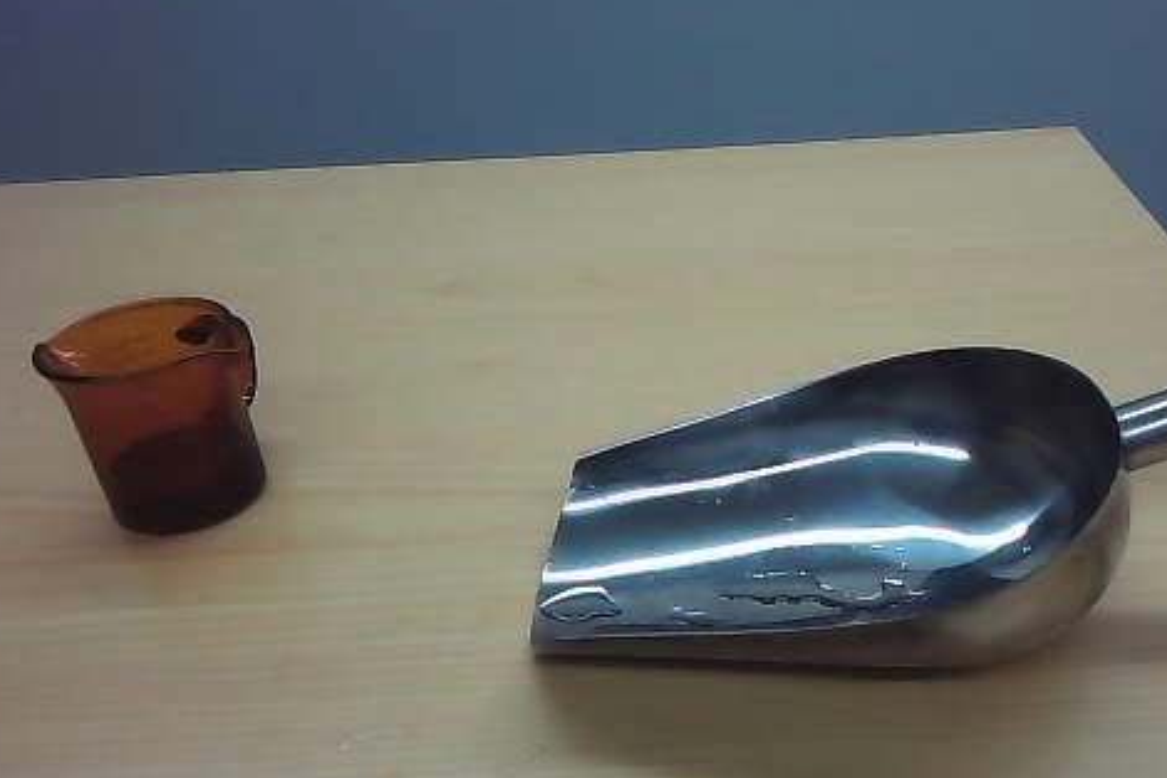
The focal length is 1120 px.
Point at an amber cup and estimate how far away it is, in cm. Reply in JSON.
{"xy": [154, 377], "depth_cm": 34.8}
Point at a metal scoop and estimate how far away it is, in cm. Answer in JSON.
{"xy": [908, 509], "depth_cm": 32.6}
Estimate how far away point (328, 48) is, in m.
1.711
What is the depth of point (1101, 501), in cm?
27.5
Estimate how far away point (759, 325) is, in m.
0.481
